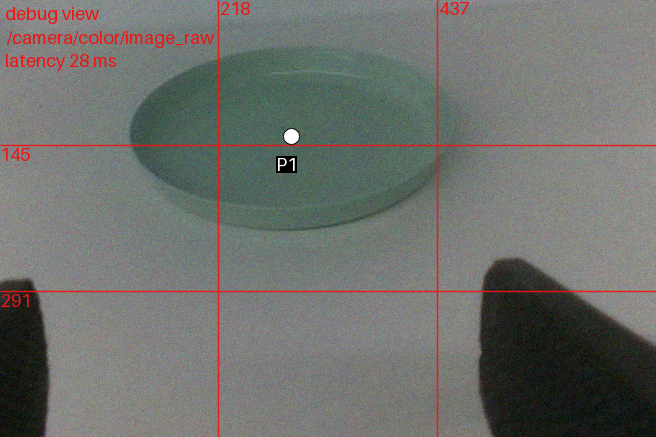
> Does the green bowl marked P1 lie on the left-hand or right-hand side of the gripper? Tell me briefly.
Hmm, right.
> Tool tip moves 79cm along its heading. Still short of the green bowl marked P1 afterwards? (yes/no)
no
